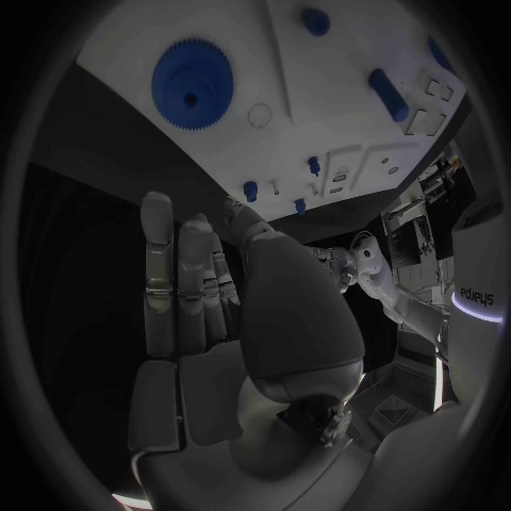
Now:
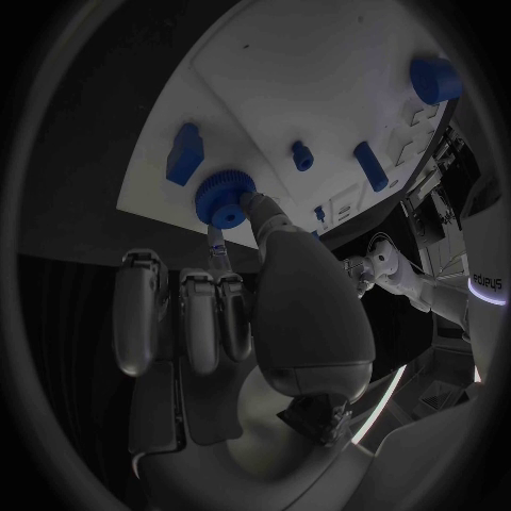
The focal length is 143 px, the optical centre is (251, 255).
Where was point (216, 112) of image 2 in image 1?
out of view
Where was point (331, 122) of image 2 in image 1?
[351, 19]
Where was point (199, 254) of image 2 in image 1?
[161, 181]
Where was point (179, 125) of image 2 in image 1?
out of view
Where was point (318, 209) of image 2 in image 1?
[314, 160]
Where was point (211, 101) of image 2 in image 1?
out of view
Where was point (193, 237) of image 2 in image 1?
[155, 144]
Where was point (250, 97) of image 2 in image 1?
out of view
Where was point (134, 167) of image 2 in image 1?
out of view
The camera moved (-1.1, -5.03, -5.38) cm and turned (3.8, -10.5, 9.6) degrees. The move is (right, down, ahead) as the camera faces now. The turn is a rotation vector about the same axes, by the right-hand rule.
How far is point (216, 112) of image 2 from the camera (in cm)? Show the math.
Same point in image 1: out of view, so can't triangulate
Estimated depth ≈ 6.9 cm
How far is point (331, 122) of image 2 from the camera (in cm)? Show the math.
Same point in image 1: (351, 19)
Lens distortion: too large to triangulate
Estimated depth ≈ 7.7 cm
